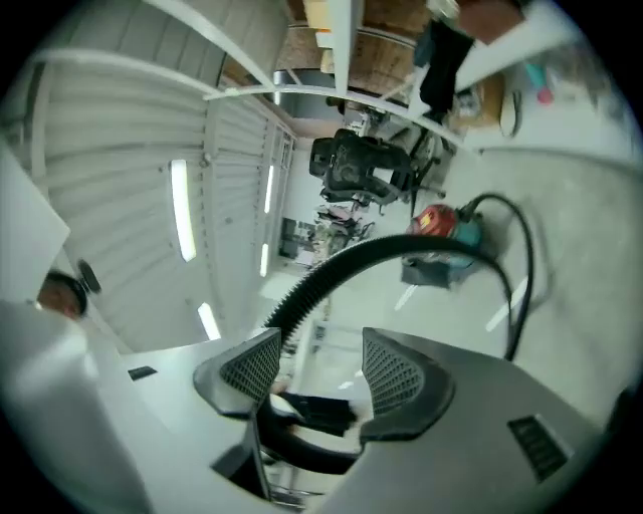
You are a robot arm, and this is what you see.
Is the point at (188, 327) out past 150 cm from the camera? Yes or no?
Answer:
yes
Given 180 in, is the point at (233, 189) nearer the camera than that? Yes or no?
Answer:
yes
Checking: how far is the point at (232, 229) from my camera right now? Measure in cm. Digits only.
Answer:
315.8
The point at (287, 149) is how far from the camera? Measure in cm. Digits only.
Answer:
427.6
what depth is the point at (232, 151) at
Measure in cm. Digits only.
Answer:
233.0
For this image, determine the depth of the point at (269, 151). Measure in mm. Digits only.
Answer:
3355
